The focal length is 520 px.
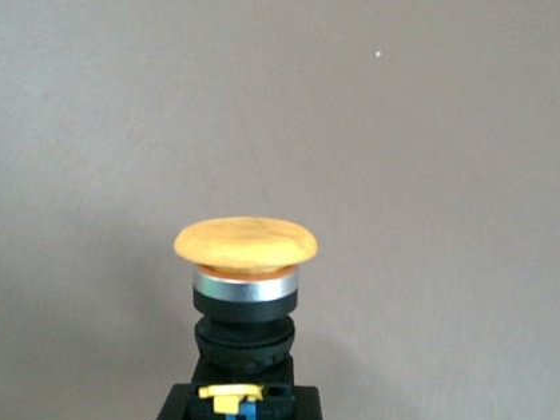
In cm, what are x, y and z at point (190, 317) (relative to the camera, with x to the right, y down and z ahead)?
(-4.1, 5.0, 23.5)

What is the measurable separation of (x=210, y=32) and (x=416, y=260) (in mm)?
153

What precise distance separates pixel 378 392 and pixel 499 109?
0.15 metres

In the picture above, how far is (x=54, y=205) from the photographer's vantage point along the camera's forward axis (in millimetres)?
244

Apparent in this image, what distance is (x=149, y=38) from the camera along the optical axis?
0.27 meters

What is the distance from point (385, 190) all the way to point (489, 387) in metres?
0.10

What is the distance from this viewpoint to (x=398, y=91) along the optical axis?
0.872 ft

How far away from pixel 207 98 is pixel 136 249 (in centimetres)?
8.2

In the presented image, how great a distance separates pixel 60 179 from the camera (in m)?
0.25

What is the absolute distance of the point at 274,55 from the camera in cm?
26.7

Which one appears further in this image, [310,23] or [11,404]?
[310,23]

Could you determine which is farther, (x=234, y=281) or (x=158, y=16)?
(x=158, y=16)

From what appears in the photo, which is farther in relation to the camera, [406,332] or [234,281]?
[406,332]

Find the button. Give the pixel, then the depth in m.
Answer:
(246, 242), 0.128 m

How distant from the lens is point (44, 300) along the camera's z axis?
0.23 meters

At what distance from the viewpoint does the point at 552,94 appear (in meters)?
0.27

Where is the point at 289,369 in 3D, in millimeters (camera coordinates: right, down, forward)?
(2, 43, 138)

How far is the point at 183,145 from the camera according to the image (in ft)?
0.83
